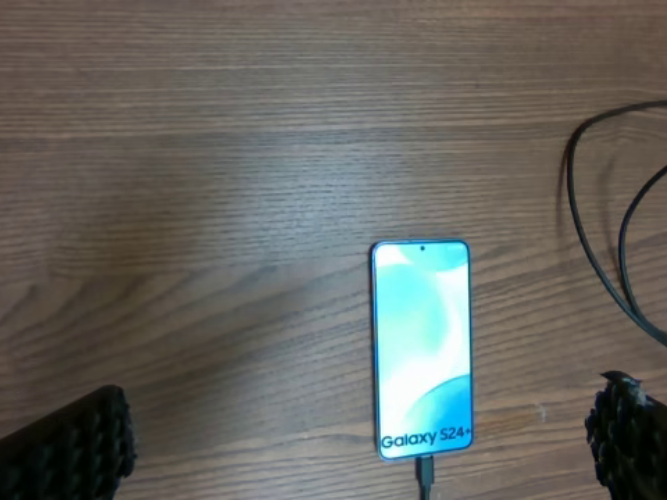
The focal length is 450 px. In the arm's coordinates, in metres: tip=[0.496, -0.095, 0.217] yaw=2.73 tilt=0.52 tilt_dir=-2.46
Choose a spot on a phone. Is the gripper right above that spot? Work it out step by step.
Phone: at (420, 268)
Spot straight below the gripper: (264, 300)
Offset right in the picture ~ 0.110 m
Offset up in the picture ~ 0.022 m
Picture right, in the arm's axes = (cos(yaw), sin(yaw)) = (cos(2.73), sin(2.73)) = (-0.916, 0.400)
Picture up, in the arm's axes = (-sin(yaw), cos(yaw)) = (-0.400, -0.916)
Move = offset right * picture right + offset up * picture up = 0.110 * (-0.916, 0.400) + 0.022 * (-0.400, -0.916) = (-0.110, 0.024) m
New position = tip + move = (0.496, -0.095) + (-0.110, 0.024) = (0.386, -0.071) m
Distance to move = sqrt((-0.110)**2 + 0.024**2) = 0.113 m
Lined up (within 0.02 m)? 0.113 >= 0.02, so no
